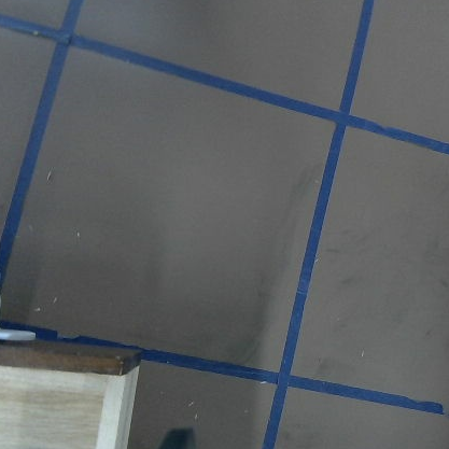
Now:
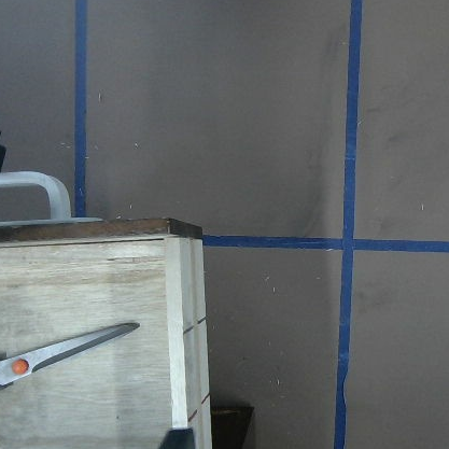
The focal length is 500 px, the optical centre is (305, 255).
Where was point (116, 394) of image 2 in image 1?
out of view
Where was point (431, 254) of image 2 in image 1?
[363, 402]
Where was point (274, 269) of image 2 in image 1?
[200, 394]
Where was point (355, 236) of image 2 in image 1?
[292, 372]
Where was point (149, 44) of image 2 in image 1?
[119, 136]
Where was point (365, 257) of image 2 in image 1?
[298, 396]
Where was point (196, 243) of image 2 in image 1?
[134, 372]
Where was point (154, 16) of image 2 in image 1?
[132, 111]
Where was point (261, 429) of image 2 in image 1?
out of view
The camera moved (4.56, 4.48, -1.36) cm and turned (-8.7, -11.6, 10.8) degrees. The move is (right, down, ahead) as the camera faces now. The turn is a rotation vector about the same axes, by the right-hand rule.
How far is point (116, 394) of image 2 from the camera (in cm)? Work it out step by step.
Match in image 1: out of view, so can't triangulate
Estimated depth ≈ 34.0 cm
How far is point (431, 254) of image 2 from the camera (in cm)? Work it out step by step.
Match in image 1: (363, 402)
Lens distortion: small
Without the rotation = (363, 402) rotated by (8.7, 11.6, -10.8) degrees = (486, 305)
Shift in x = 486 − 431 = 55 px
Pixels from centre = 486 − 305 = 181 px
Depth = (focal length × move right − pixels from centre × move ahead) ÷ shift = (500 × 4.56 − 181 × (-1.36)) ÷ 55 = (2280 − (-246.16)) ÷ 55 = 2526.16 ÷ 55 = 45.9 cm
